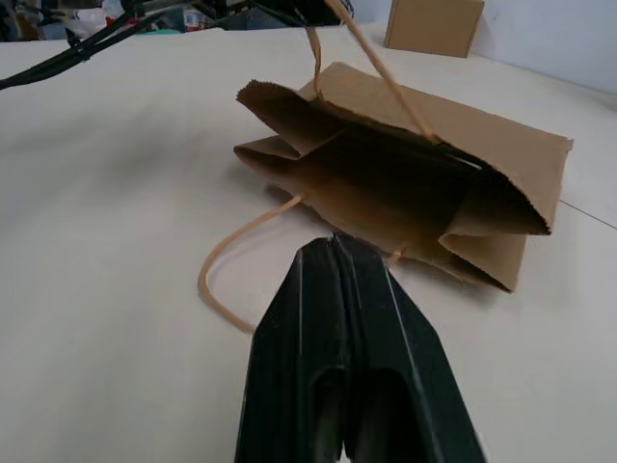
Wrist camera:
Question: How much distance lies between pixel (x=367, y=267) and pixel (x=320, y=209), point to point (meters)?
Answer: About 0.166 m.

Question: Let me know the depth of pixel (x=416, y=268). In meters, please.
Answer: About 0.212 m.

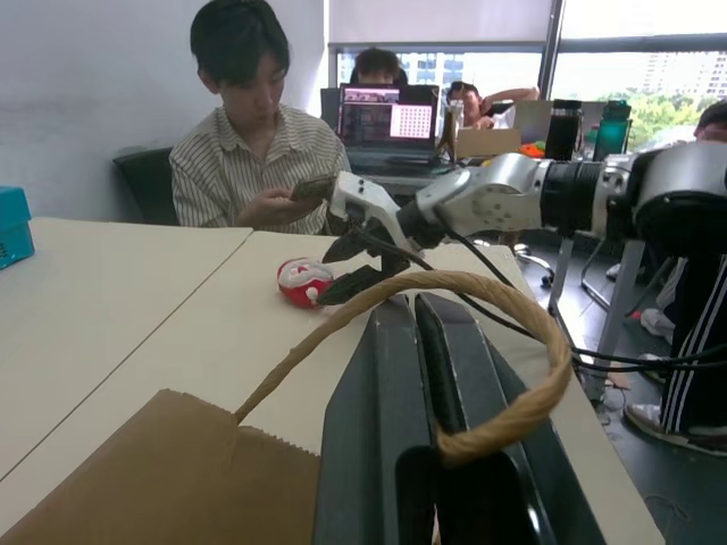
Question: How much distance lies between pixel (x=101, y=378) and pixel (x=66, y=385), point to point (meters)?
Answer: About 0.027 m.

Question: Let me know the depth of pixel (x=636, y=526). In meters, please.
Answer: About 0.274 m.

